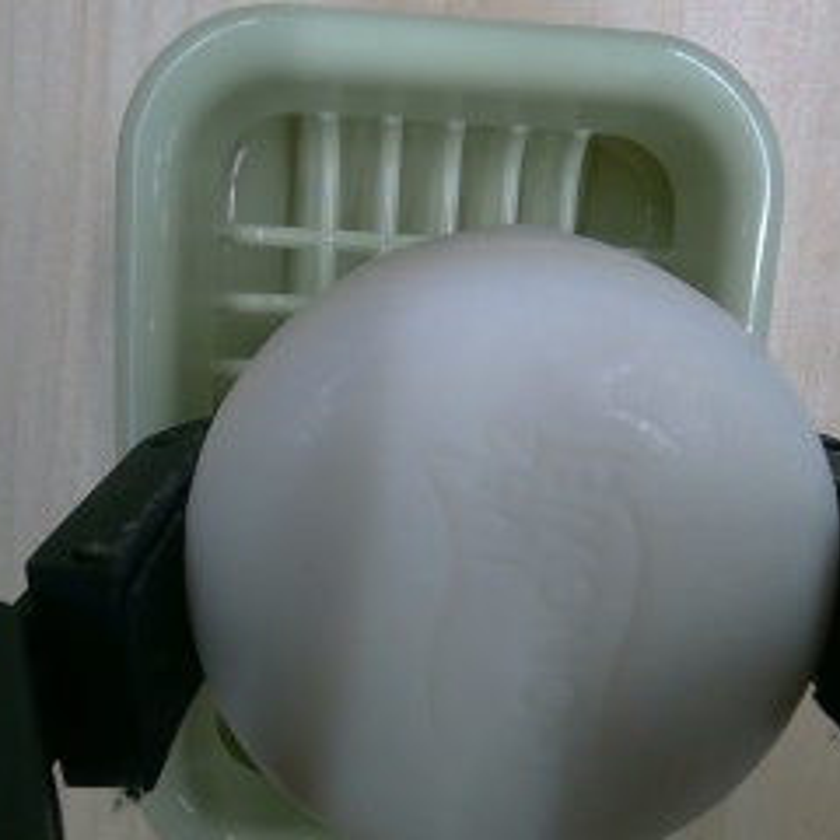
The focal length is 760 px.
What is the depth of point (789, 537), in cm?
6.9
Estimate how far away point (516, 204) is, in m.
0.11
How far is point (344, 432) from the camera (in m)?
0.07
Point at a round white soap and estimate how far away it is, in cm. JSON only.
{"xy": [516, 505], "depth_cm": 6.6}
